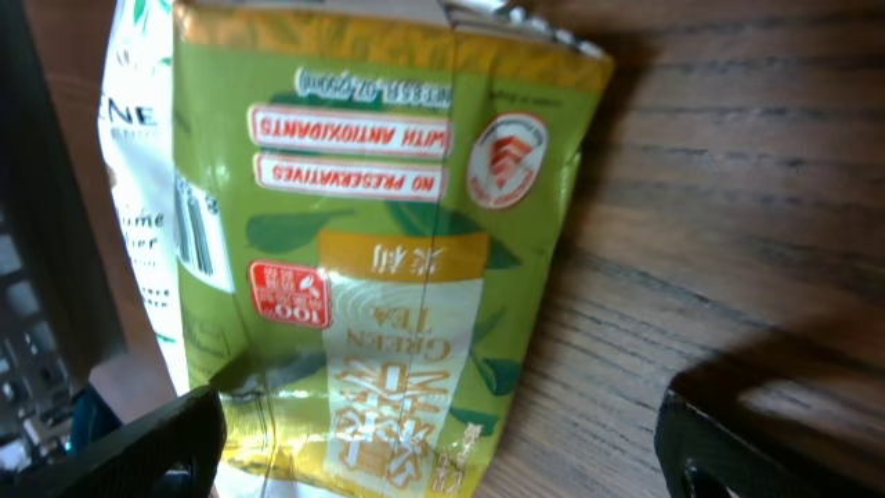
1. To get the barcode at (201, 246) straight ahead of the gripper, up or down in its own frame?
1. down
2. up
2
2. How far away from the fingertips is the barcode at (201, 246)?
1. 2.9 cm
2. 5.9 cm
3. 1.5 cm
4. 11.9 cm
2
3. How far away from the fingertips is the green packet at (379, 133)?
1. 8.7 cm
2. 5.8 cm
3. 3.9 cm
2
